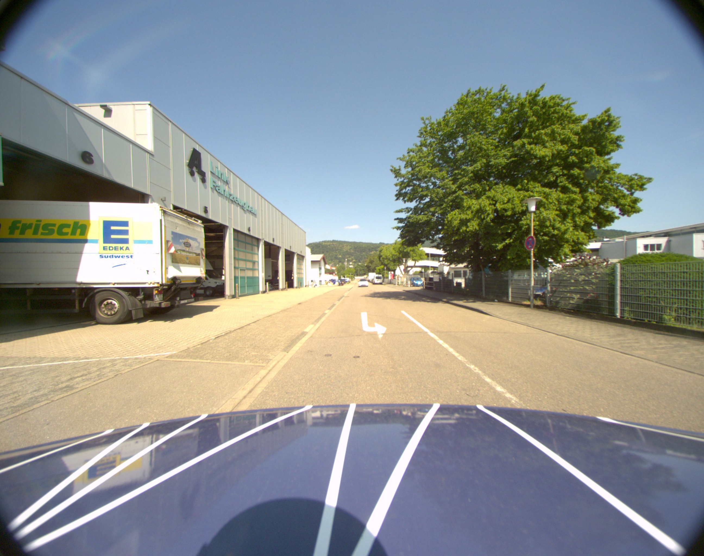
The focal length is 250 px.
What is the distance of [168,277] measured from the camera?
760cm

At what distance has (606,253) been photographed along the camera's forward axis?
180 feet

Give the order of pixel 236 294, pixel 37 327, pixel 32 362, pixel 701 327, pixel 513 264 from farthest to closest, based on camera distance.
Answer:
pixel 236 294 → pixel 513 264 → pixel 37 327 → pixel 701 327 → pixel 32 362

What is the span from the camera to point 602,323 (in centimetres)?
727

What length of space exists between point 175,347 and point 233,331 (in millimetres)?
1748

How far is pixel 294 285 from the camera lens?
39.3 meters

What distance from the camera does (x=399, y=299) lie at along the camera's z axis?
60.3ft

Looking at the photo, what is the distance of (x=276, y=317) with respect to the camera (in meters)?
10.3

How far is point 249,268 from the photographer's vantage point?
19417mm

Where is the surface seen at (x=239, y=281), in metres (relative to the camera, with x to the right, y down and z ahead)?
(-8.16, 0.02, 17.73)

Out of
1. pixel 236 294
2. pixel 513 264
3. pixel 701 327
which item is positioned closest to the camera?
pixel 701 327

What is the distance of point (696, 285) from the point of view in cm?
599

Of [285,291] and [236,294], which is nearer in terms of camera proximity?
[236,294]

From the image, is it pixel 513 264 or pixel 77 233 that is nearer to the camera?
pixel 77 233

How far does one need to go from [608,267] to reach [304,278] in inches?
1316

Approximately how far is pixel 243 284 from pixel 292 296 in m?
3.76

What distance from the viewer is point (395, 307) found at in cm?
1329

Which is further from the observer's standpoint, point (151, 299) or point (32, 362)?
point (151, 299)

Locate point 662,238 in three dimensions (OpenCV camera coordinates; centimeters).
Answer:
(5872, -802, 4695)

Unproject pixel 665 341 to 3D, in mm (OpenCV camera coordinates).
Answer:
(7107, 1384, 5636)

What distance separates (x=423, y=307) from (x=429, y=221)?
4.91m

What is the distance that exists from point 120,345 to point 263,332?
3.23 m

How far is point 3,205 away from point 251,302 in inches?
393
